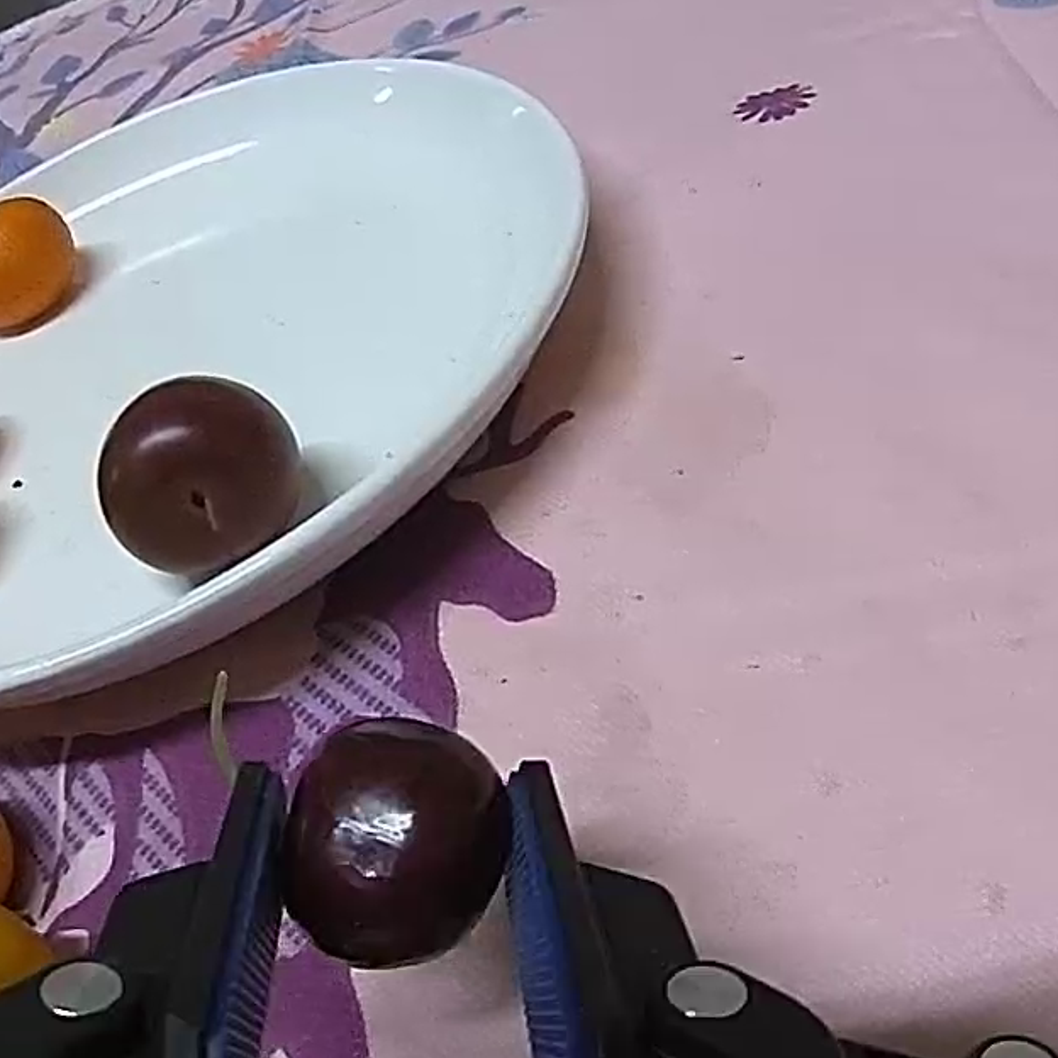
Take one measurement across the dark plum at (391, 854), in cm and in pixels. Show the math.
Actual size ≈ 3.0 cm
Edge pixels: (364, 969), (424, 721)
Size in the image = sqrt((424 - 364)^2 + (969 - 721)^2) = 255 px
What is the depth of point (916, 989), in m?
0.122
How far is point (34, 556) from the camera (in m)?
0.246
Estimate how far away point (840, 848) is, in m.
0.141
